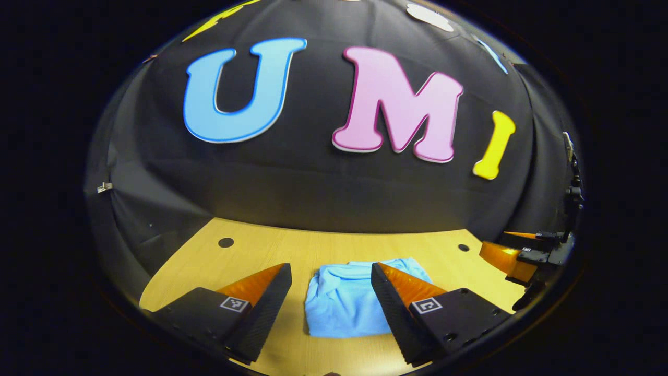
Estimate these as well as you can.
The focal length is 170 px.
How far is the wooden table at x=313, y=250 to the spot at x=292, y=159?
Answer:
29.0 cm
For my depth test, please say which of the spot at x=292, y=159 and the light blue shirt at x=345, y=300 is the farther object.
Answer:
The spot at x=292, y=159
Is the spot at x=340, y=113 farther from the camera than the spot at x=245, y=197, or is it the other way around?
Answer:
The spot at x=245, y=197
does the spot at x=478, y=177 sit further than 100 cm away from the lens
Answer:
Nope
